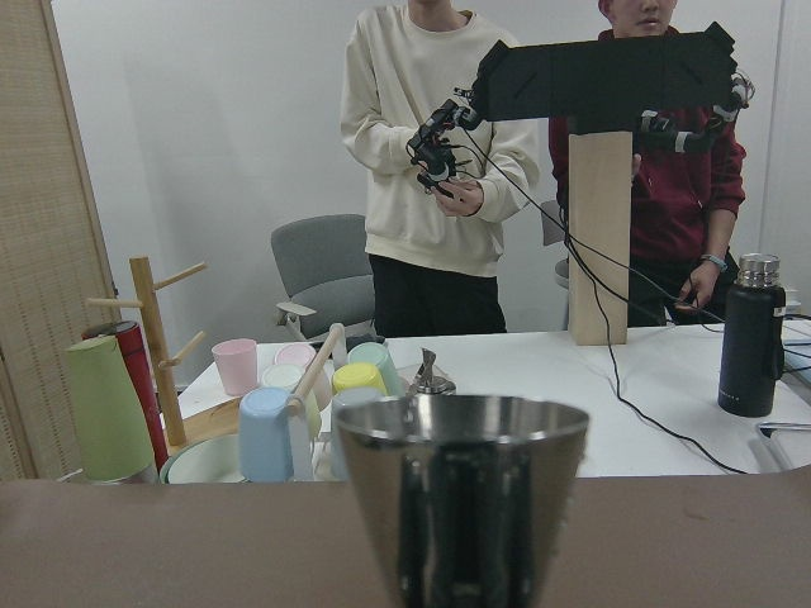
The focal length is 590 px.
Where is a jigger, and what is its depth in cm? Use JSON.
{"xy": [463, 478], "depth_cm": 22.1}
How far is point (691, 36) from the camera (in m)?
0.964
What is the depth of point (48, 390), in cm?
146.3
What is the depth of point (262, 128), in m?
2.300
